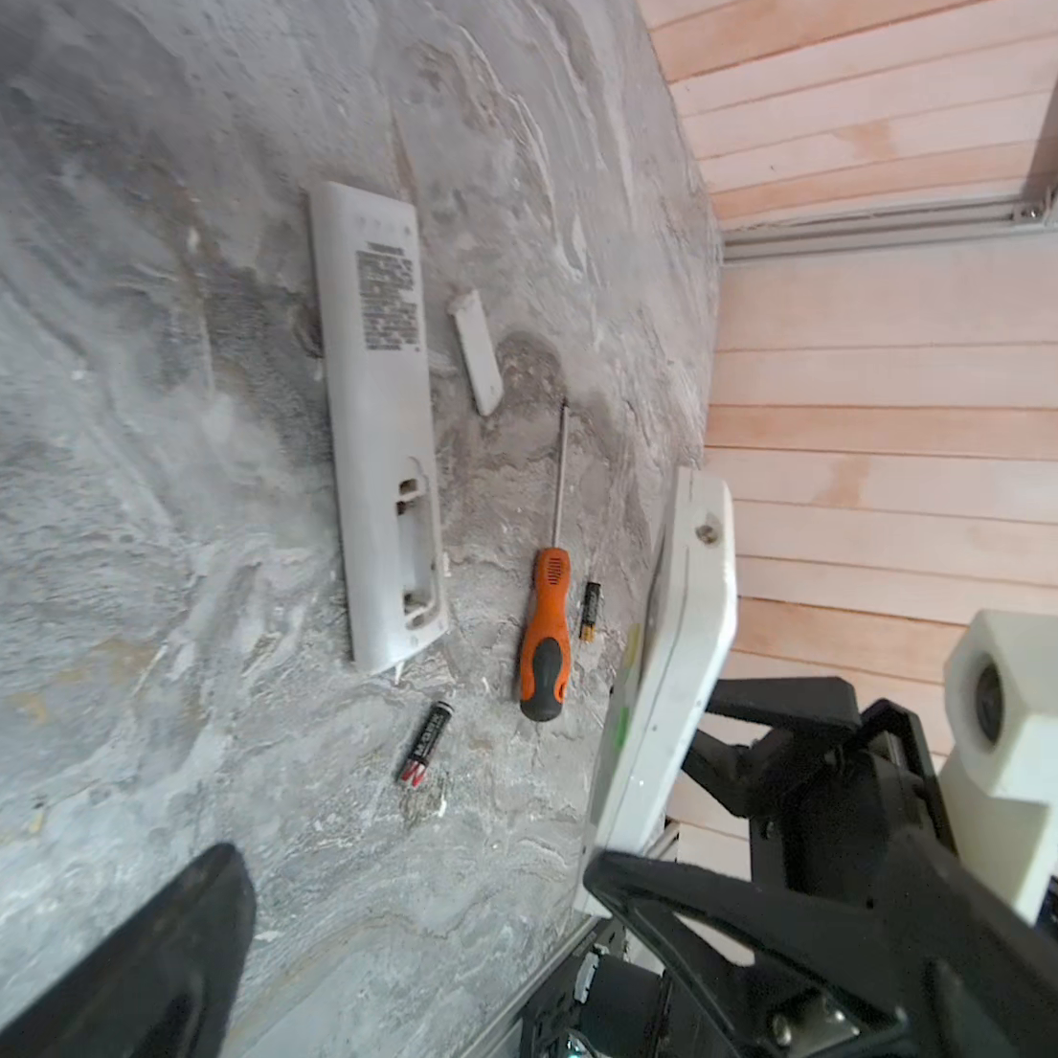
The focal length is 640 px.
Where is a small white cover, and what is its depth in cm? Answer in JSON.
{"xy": [478, 349], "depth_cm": 33.6}
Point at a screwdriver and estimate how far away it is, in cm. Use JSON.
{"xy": [545, 637], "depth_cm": 40.5}
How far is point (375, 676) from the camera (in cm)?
29.3
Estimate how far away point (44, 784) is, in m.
0.175
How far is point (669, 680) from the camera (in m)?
0.135
